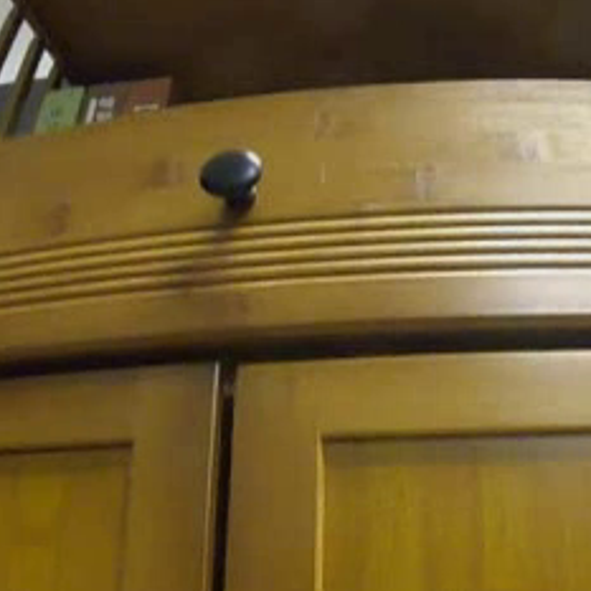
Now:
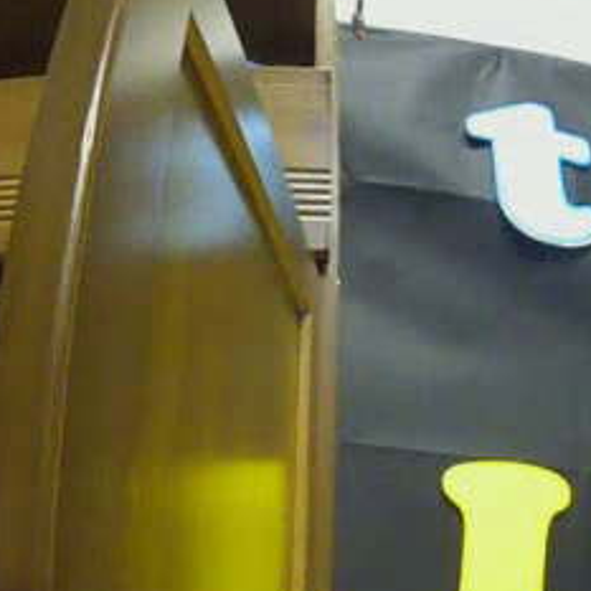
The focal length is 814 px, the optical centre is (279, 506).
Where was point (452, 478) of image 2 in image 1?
out of view
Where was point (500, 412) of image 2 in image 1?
out of view
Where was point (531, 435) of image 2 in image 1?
out of view
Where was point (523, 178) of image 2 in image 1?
out of view
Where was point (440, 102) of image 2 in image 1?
out of view
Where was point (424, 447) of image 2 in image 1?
out of view
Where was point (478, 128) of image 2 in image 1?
out of view
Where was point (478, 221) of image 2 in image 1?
out of view
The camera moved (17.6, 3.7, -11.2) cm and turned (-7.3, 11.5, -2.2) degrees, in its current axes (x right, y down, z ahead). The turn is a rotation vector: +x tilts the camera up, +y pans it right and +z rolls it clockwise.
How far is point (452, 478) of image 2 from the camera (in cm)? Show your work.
Same point in image 1: out of view, so can't triangulate
Depth by eye ≈ 97.2 cm
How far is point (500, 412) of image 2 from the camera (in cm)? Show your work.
Same point in image 1: out of view, so can't triangulate
Depth by eye ≈ 98.1 cm
